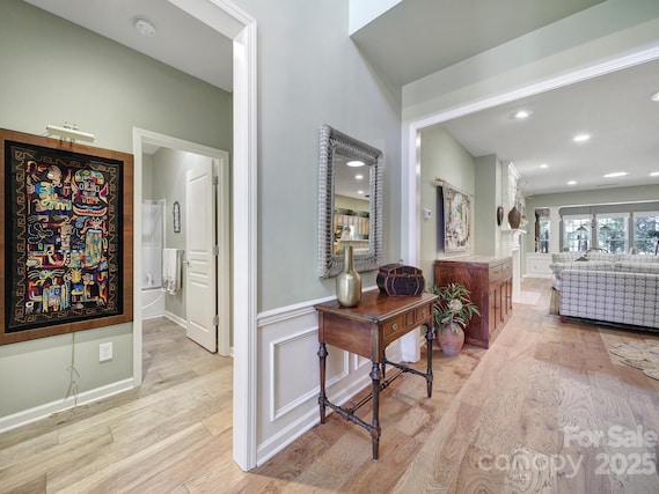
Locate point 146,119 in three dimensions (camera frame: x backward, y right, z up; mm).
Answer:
(-2112, -1480, 1025)

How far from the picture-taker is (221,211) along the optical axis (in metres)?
2.67

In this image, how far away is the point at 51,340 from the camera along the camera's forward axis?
1705 millimetres

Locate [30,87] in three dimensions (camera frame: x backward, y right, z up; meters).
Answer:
(-1.60, -1.88, 1.00)

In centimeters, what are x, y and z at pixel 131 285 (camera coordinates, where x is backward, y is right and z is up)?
(-208, -158, -30)

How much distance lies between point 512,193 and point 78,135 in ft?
20.9

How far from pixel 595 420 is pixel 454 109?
2377 millimetres

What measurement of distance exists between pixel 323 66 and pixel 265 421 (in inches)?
83.3

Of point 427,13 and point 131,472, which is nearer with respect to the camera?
point 131,472

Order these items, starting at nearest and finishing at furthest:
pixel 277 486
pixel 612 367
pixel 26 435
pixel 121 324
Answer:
pixel 277 486 → pixel 26 435 → pixel 121 324 → pixel 612 367

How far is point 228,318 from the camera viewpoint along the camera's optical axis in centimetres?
269

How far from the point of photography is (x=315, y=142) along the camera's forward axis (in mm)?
1672

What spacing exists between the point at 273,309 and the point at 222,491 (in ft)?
2.74

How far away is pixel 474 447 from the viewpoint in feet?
5.14

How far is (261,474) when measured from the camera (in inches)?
52.1

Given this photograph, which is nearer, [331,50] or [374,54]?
[331,50]

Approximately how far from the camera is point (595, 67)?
1.76m

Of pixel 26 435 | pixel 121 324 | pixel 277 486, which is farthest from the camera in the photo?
pixel 121 324

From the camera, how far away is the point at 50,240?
5.55 feet

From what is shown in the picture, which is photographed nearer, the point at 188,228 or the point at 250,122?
the point at 250,122

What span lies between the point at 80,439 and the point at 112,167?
1.79 meters

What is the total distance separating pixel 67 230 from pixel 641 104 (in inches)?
211

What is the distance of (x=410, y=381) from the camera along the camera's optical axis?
2282 mm
